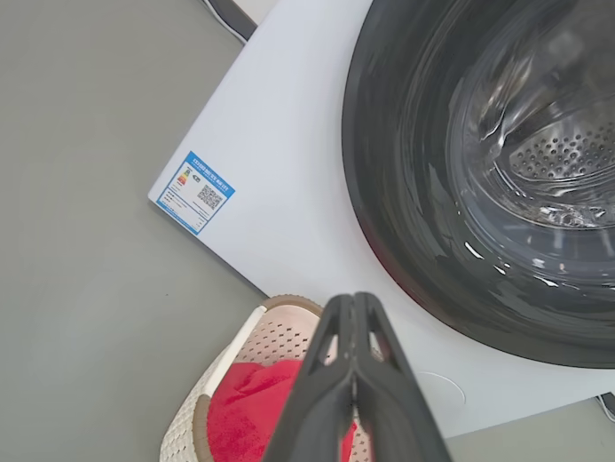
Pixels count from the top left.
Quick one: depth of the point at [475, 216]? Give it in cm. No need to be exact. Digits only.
49
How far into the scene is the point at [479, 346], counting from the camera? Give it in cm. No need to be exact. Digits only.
57
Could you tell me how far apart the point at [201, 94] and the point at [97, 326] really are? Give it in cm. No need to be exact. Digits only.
54
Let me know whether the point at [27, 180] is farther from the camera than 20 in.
Yes
